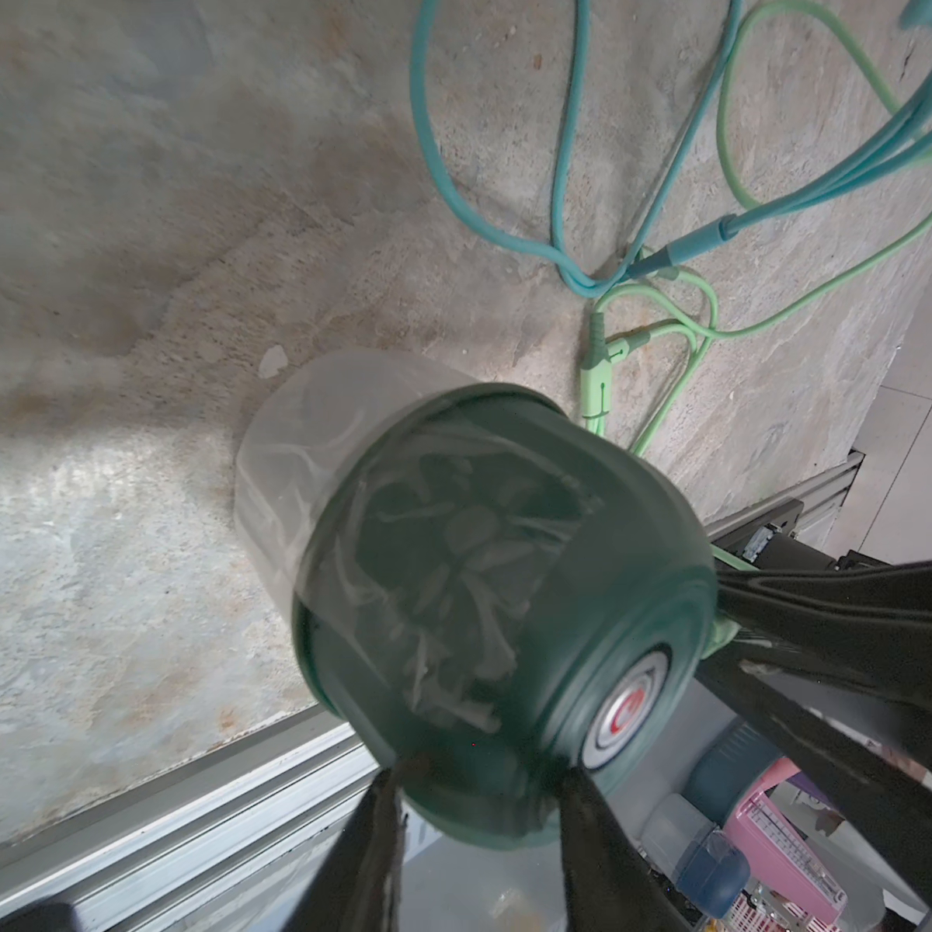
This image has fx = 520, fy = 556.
Say the move that gets the fingers lined up with the green grinder @ (474, 665). Use cm. Format: JSON Positive means left and up. -> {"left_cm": 0.1, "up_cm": 2.8}
